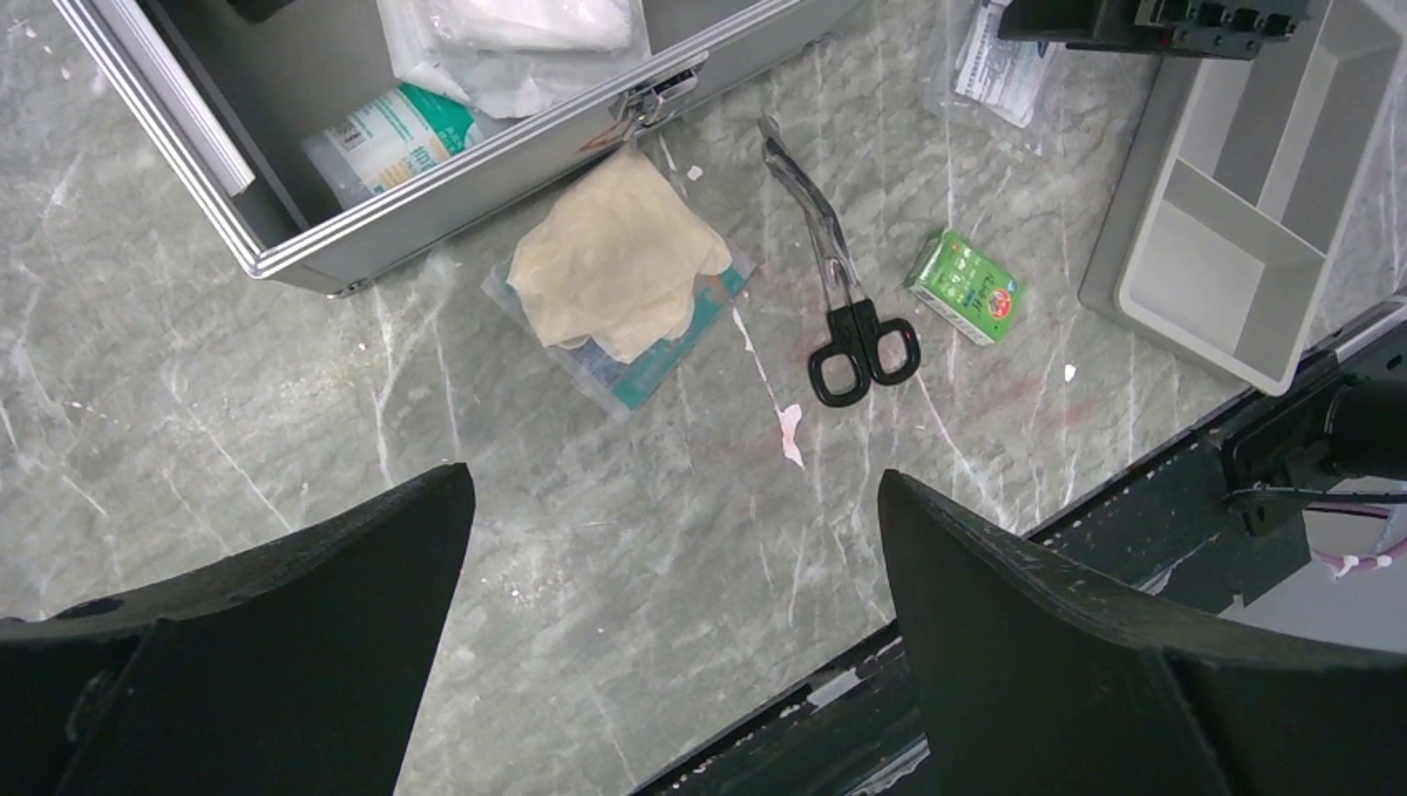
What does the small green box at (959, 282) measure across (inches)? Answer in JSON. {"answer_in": 1.5}
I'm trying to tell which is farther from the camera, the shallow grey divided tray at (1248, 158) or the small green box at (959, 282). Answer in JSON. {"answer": "shallow grey divided tray"}
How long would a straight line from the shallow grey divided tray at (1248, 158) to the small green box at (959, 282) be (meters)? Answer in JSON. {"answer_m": 0.222}
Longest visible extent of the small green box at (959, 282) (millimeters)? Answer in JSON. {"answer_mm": 60}
